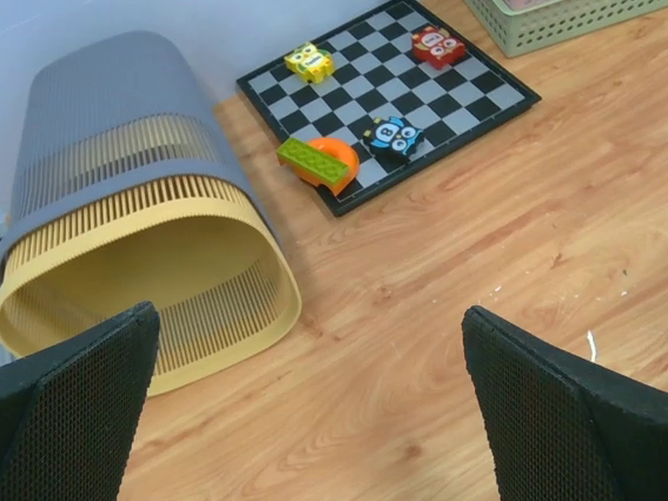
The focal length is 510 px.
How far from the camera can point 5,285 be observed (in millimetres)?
379

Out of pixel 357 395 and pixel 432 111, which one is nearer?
pixel 357 395

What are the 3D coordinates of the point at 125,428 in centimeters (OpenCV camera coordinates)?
(-5.0, 4.3, 12.0)

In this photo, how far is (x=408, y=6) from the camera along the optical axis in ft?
2.665

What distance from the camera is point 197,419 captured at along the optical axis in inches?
21.46

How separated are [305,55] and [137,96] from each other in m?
0.332

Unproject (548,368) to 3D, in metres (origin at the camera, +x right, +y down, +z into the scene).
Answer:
(0.040, 0.022, 0.097)

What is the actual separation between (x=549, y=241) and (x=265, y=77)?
47.6 cm

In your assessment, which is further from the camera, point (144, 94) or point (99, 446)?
point (144, 94)

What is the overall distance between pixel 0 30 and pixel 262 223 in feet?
1.404

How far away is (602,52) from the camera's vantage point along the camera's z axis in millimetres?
725

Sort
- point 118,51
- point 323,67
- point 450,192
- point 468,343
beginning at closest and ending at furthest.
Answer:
point 468,343, point 118,51, point 450,192, point 323,67

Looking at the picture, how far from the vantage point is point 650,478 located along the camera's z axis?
0.068 m

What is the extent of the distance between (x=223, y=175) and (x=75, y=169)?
0.431ft

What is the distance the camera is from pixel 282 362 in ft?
1.849

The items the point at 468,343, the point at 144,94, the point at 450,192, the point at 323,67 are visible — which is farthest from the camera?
the point at 323,67

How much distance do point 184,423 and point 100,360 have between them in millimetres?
482

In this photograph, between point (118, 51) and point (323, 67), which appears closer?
point (118, 51)

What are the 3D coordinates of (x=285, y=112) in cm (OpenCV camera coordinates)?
(-7.1, -20.0, 73.5)

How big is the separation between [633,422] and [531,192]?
59.4cm

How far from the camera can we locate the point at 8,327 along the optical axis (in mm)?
410

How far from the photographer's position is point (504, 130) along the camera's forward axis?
0.680m

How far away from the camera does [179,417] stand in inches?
21.58
